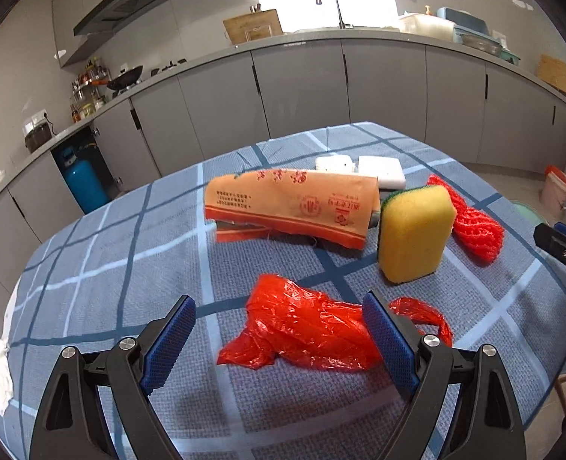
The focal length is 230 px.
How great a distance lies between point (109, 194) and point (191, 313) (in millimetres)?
1983

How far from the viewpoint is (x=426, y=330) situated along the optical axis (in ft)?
0.42

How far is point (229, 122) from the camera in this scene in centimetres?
114.1

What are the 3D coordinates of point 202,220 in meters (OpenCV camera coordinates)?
(-0.096, -0.011, 0.263)

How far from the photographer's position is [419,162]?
295 mm

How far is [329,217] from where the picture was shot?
185 mm

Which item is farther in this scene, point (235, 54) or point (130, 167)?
point (130, 167)

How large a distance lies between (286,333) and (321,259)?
93 millimetres

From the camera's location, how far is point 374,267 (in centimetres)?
18.2

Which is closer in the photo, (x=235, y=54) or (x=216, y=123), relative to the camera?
(x=235, y=54)

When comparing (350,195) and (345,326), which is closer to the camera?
(345,326)

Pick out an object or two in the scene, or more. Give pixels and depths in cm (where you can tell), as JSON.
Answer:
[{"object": "crumpled red plastic bag", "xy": [310, 325], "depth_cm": 11.8}, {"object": "upright yellow sponge", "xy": [412, 234], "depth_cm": 13.1}, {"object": "blue gas cylinder", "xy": [82, 177], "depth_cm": 119.7}, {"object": "red mesh net", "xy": [471, 223]}, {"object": "orange paper wrapper", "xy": [291, 207], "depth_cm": 19.5}, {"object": "blue checked tablecloth", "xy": [111, 272], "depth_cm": 23.1}]

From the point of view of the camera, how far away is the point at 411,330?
7.4 centimetres

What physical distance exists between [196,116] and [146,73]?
99.5 centimetres

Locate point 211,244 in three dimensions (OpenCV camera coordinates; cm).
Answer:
(-7.3, 1.5, 23.1)

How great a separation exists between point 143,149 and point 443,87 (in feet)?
6.01

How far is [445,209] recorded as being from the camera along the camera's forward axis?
12.5cm

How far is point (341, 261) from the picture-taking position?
0.19m
